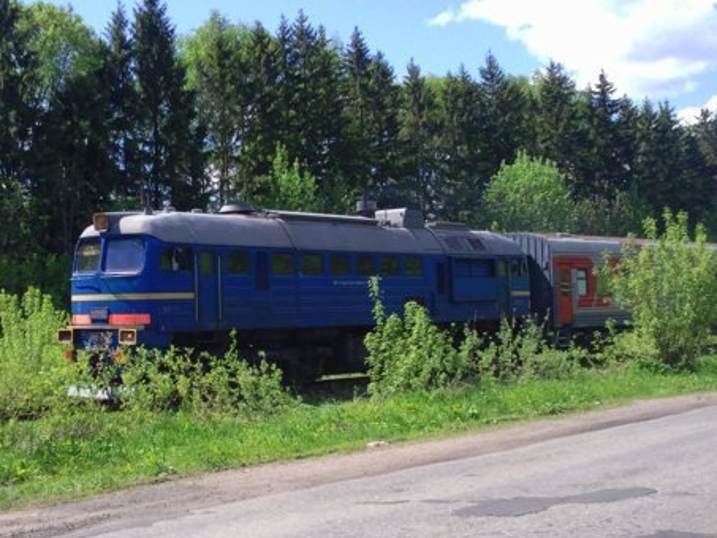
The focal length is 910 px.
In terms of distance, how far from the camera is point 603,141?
7200cm

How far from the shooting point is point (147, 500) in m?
9.38

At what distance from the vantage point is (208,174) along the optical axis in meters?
48.2

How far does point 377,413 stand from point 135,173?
105 ft

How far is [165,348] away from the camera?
16857 mm

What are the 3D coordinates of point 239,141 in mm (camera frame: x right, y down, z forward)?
(-6667, -7167, 50669)

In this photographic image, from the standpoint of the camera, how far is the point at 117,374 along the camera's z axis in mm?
14605

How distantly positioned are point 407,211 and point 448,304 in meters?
2.64

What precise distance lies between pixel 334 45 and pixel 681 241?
4377cm

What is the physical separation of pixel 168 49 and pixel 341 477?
129 ft

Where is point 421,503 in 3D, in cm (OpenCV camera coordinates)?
(57, 215, 849)

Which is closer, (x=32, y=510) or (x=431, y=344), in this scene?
(x=32, y=510)

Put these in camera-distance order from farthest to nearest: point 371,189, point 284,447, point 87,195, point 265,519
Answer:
point 371,189
point 87,195
point 284,447
point 265,519

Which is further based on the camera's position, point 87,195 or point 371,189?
point 371,189

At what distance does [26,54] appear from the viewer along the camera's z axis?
4156 centimetres

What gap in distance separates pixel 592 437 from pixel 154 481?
6144 mm

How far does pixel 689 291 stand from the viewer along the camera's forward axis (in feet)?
74.0

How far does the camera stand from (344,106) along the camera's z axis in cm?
5475

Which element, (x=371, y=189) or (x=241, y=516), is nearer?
(x=241, y=516)

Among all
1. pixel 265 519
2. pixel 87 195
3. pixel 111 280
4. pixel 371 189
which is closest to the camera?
pixel 265 519

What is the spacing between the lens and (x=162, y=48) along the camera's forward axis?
45813mm

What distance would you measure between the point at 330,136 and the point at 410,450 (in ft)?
134

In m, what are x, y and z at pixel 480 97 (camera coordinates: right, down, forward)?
(8.55, -12.21, 65.91)
